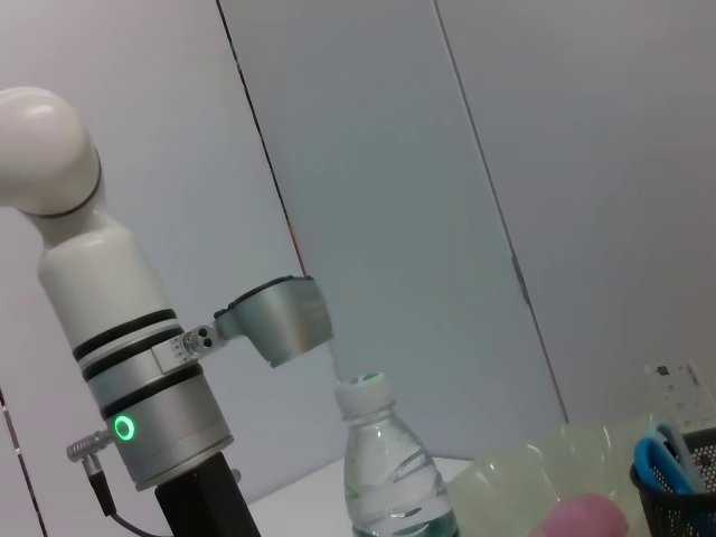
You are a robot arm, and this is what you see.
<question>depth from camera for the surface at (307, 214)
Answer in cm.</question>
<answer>90.8 centimetres</answer>
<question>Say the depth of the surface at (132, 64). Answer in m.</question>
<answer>0.870 metres</answer>
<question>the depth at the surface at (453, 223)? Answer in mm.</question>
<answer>681 millimetres</answer>
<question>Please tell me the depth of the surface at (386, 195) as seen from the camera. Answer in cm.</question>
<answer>75.6 centimetres</answer>
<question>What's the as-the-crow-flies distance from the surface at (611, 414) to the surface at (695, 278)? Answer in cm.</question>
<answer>15.5 centimetres</answer>
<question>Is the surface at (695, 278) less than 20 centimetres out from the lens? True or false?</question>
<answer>False</answer>
